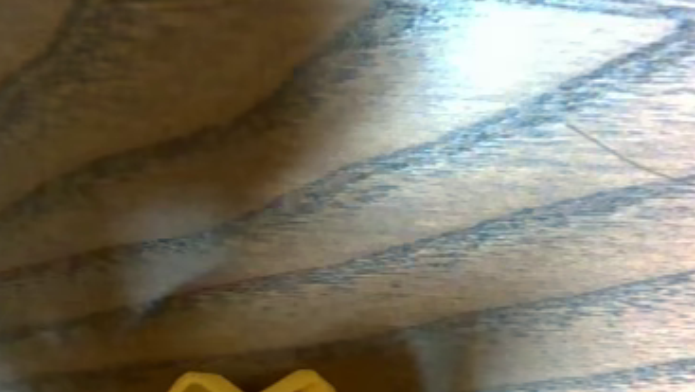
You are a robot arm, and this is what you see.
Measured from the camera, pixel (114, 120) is 7.0 cm away.
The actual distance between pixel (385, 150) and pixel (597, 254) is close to 3.2 cm.
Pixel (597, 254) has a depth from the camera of 8.4 cm.
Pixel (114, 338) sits 8.1 cm from the camera.
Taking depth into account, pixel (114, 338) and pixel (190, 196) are 2.5 cm apart.
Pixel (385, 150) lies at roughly 7.5 cm from the camera.
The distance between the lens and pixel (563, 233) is 8.2 cm.
